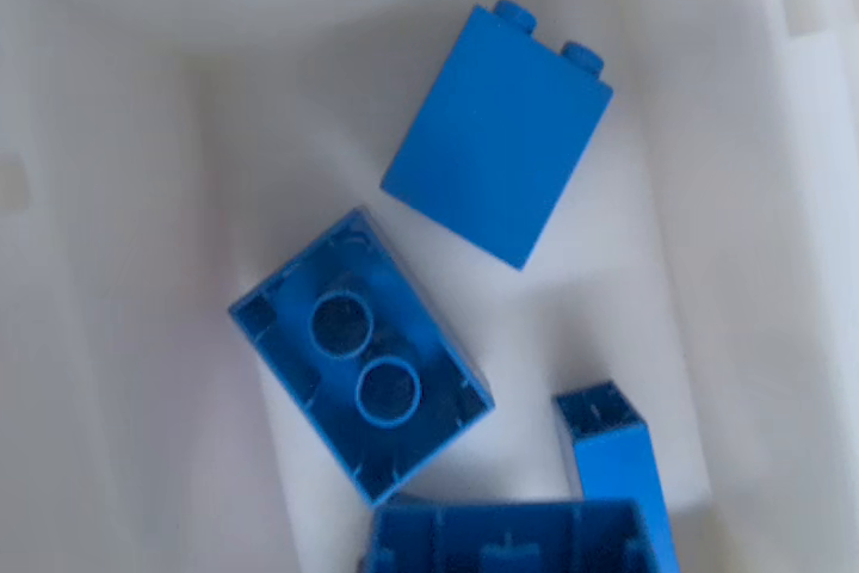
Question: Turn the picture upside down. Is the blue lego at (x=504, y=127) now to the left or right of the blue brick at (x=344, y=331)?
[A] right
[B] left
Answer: [B] left

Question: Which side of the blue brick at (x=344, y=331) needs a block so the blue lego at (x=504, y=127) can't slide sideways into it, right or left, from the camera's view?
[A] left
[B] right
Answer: [B] right

